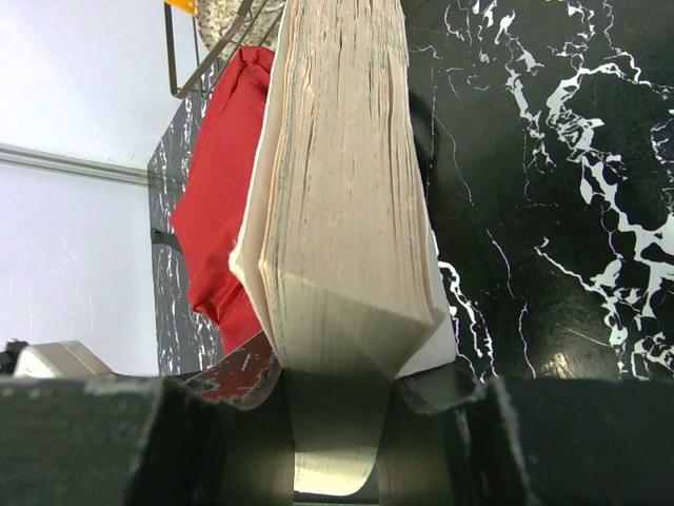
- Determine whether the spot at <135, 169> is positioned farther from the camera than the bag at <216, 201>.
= yes
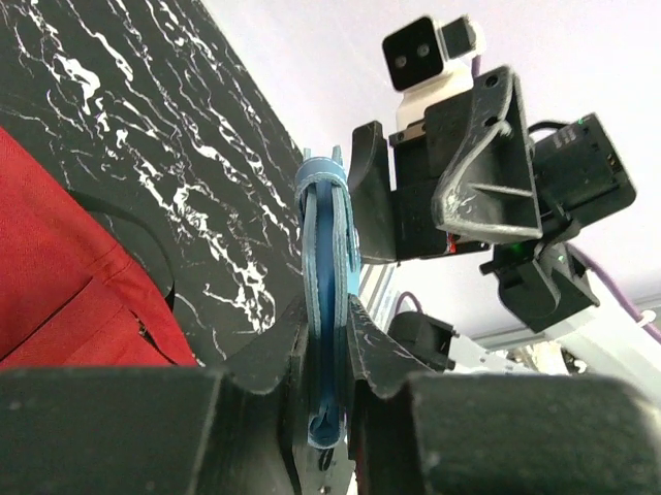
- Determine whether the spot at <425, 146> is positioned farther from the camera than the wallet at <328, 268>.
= yes
